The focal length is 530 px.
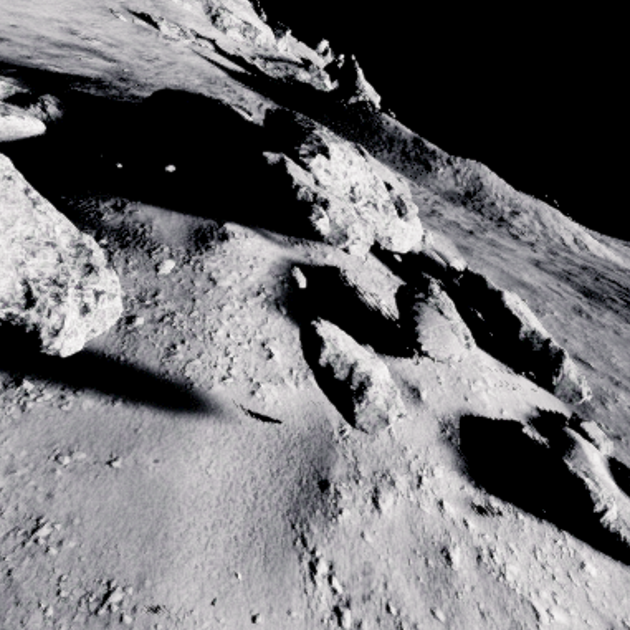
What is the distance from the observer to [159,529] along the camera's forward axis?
2083 mm

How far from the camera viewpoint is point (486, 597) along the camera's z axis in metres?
2.56

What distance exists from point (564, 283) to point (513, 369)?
27.3 ft

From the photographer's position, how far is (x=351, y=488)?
8.95 feet

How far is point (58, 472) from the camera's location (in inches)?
85.0

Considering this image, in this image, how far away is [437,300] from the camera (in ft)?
14.5

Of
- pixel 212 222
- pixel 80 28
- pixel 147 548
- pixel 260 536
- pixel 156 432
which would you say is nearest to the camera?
pixel 147 548

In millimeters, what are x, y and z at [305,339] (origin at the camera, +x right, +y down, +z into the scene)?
(-49, 119, 2544)

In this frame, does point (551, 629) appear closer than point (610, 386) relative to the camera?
Yes

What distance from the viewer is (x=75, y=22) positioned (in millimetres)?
26960

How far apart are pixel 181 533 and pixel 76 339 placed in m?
0.92

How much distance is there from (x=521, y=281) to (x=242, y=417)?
841 centimetres

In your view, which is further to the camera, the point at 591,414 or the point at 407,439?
the point at 591,414

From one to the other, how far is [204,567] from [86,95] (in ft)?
23.8

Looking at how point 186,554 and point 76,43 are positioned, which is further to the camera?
point 76,43

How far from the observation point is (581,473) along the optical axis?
3.48 meters

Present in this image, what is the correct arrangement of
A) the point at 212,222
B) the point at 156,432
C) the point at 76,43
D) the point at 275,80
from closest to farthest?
the point at 156,432 → the point at 212,222 → the point at 76,43 → the point at 275,80

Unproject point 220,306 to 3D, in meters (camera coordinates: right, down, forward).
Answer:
(-0.63, -0.06, 3.54)

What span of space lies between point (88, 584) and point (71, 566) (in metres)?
0.09

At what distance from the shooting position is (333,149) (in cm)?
427

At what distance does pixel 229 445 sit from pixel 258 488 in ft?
0.86

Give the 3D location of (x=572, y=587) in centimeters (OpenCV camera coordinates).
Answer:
(141, 150, 291)

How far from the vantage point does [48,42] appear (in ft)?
69.8
